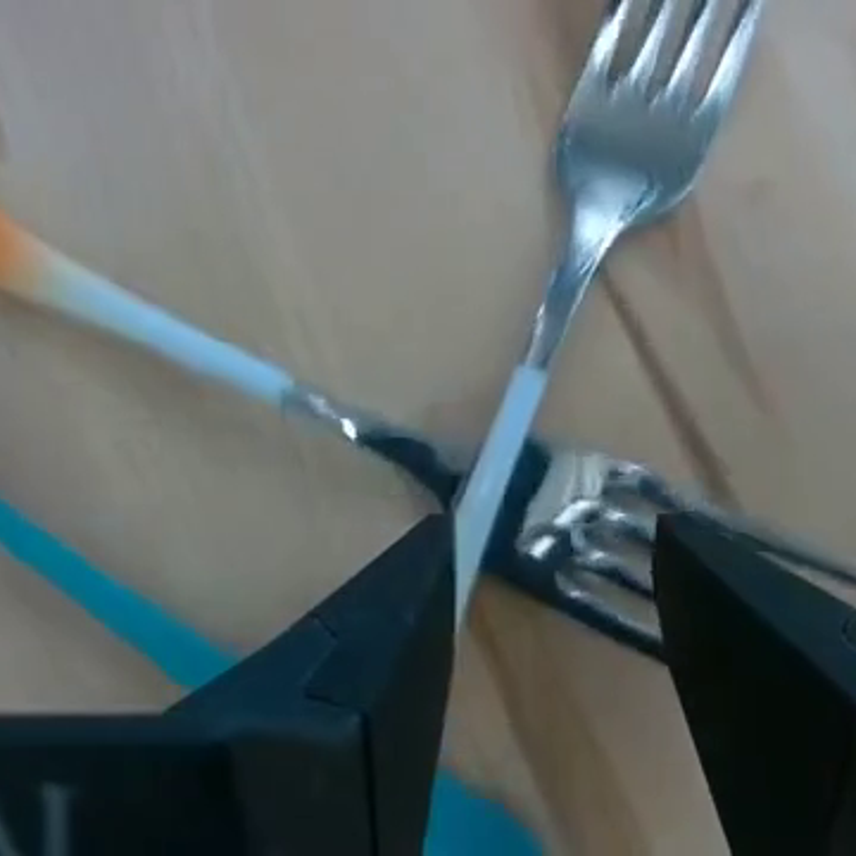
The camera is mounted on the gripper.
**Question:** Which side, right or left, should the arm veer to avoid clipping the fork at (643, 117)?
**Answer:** left

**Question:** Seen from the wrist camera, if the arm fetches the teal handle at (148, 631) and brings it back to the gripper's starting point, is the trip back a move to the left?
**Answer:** no

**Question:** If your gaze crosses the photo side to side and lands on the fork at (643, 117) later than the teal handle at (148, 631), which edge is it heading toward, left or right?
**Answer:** right

